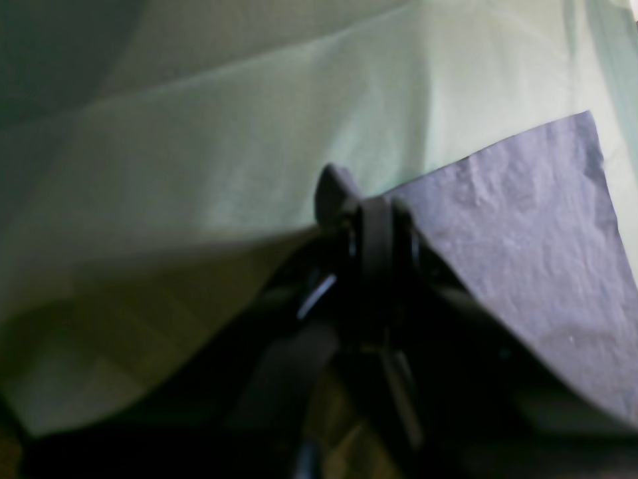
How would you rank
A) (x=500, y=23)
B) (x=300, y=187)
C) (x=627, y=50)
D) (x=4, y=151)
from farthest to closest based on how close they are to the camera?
(x=627, y=50), (x=500, y=23), (x=300, y=187), (x=4, y=151)

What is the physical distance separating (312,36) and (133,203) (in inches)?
6.68

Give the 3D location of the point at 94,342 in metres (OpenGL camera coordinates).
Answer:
(-0.108, -0.050, -0.190)

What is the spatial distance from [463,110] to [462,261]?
5.56 inches

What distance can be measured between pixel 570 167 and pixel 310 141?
1.024ft

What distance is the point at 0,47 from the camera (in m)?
0.20

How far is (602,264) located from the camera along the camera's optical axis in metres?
0.37

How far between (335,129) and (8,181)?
18.1 centimetres

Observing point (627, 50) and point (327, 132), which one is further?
point (627, 50)

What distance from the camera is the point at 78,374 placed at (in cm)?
18.5

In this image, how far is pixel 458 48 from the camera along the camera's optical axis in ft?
1.08

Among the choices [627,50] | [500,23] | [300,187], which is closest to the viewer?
[300,187]

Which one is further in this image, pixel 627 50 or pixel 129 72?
pixel 627 50

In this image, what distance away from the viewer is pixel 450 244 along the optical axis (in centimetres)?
28.7

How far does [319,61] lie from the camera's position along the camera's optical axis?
0.27 meters

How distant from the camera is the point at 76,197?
0.646ft

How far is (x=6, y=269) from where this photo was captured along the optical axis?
0.598 ft

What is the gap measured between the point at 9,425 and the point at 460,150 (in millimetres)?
333

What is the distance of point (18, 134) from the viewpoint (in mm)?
192

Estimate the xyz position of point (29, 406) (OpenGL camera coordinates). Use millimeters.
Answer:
(-128, -75, -177)

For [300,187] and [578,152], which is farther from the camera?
[578,152]

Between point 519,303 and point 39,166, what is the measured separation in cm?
34.9

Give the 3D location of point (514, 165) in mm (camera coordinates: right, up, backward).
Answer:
(192, 73, -333)
